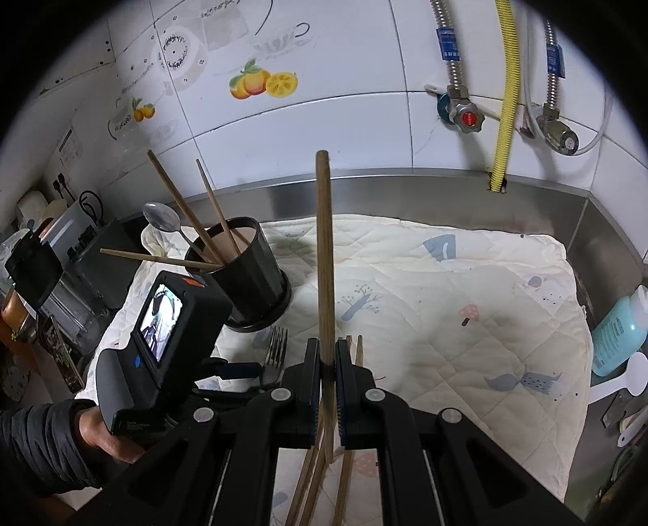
[INFO] deeper object, the steel counter at (405, 194) vs the utensil holder at (247, 279): The steel counter
[INFO] deeper object, the surface at (301, 150) vs the surface at (403, 408): The surface at (301, 150)
[INFO] deeper object, the surface at (386, 91) vs the surface at (490, 266): The surface at (490, 266)
[INFO] deeper object, the surface at (296, 405) vs the surface at (376, 198): The surface at (376, 198)
[INFO] the surface at (420, 173) depth: 288 mm
[INFO] range the utensil holder at (247, 279) to the surface at (403, 408): 227 mm
[INFO] the surface at (490, 266) to the surface at (376, 198) dist: 185 mm
[INFO] distance the surface at (386, 91) to the steel counter at (405, 194): 142 mm
